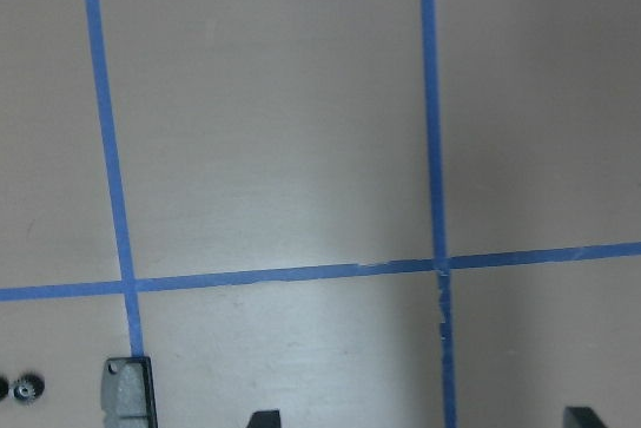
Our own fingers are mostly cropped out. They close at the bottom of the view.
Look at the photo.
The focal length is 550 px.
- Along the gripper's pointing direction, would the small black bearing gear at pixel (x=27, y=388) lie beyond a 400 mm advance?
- no
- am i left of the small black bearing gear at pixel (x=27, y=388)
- no
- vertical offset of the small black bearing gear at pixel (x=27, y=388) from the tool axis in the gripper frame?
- 93 mm down
